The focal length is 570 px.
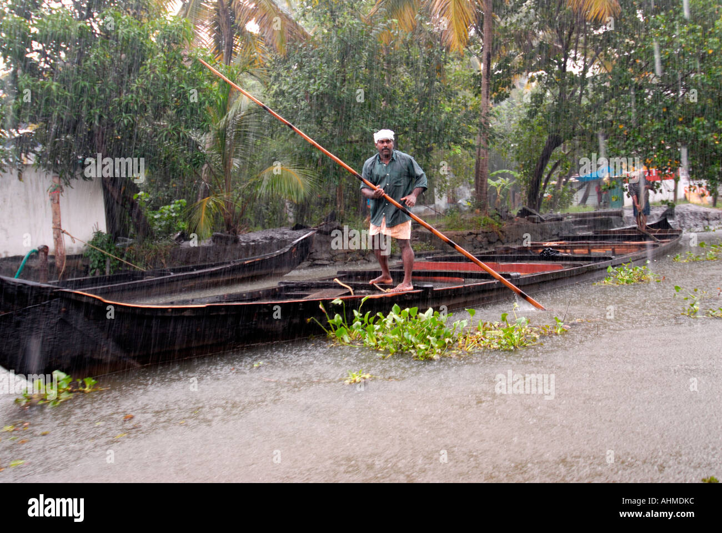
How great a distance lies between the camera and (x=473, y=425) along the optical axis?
317cm

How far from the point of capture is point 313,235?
1036cm

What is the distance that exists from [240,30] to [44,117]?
6.20 m

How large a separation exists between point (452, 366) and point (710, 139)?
1195 centimetres

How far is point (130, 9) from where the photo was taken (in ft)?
32.9

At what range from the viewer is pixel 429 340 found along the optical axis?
15.7 feet

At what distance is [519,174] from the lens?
20.1m

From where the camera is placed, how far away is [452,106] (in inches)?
548

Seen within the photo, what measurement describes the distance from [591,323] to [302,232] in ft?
27.1

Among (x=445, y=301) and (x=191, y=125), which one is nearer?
(x=445, y=301)

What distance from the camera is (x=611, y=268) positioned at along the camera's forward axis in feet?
27.7

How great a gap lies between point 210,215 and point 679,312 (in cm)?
861

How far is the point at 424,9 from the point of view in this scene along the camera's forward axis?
13414mm

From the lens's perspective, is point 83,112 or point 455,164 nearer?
point 83,112

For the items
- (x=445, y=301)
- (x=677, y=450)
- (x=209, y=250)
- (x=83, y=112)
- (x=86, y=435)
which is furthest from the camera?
(x=209, y=250)

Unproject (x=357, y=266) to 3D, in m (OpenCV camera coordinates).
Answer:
(-0.08, -0.01, 12.13)

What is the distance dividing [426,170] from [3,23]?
9473 millimetres

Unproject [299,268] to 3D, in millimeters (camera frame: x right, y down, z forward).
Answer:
(-1360, 43, 12438)

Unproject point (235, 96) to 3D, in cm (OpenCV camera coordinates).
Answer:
(-285, -386, 1284)

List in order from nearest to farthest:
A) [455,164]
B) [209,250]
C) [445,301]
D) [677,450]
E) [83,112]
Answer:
1. [677,450]
2. [445,301]
3. [83,112]
4. [209,250]
5. [455,164]

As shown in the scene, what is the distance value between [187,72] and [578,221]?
14373 millimetres

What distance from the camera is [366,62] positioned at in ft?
39.7

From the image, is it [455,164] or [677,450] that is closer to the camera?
[677,450]
